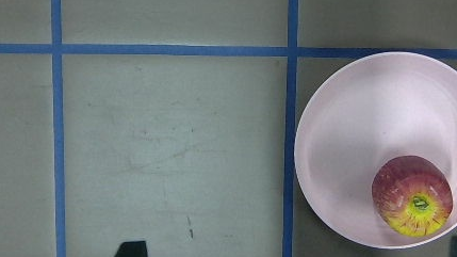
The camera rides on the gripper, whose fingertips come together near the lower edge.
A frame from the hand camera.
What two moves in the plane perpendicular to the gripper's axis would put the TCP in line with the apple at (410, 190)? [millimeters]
128 mm to the right, 78 mm down

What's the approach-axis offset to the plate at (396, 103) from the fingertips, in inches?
13.7 in

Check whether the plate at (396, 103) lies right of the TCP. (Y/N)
Y

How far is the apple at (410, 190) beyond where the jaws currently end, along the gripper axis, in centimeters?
28.1 cm

